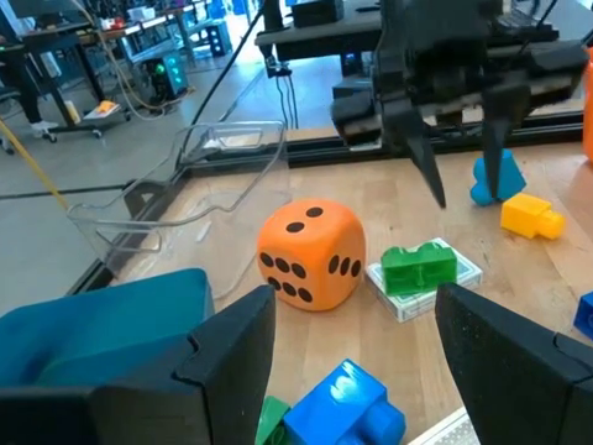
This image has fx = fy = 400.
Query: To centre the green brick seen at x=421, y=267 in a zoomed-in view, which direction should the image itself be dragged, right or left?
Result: Left
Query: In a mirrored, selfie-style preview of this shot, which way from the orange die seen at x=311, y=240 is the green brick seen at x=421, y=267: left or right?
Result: Left
